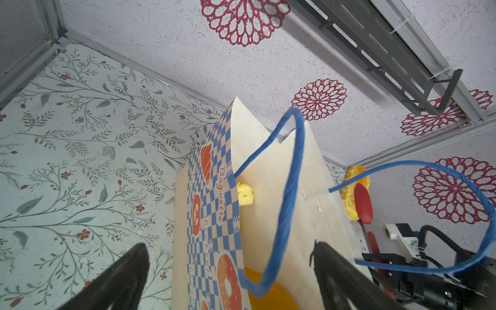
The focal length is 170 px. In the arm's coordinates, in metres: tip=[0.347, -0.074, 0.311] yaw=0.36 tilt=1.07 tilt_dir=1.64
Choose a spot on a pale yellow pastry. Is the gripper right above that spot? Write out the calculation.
Pale yellow pastry: at (245, 193)
Spot straight below the gripper: (232, 253)
Gap right in the picture: about 0.137 m
Gap up in the picture: about 0.111 m
Picture right, in the arm's axes = (cos(yaw), sin(yaw)) = (cos(0.36), sin(0.36)) = (0.936, 0.352)
Picture up, in the arm's axes = (-sin(yaw), cos(yaw)) = (-0.352, 0.936)
Move = gap right * picture right + gap up * picture up = 0.137 * (0.936, 0.352) + 0.111 * (-0.352, 0.936) = (0.089, 0.152) m
Target = tip + move = (0.347, -0.074) + (0.089, 0.152) = (0.436, 0.078) m
Distance to move = sqrt(0.089^2 + 0.152^2) = 0.176 m
Lined up (within 0.02 m)? 0.176 >= 0.02, so no
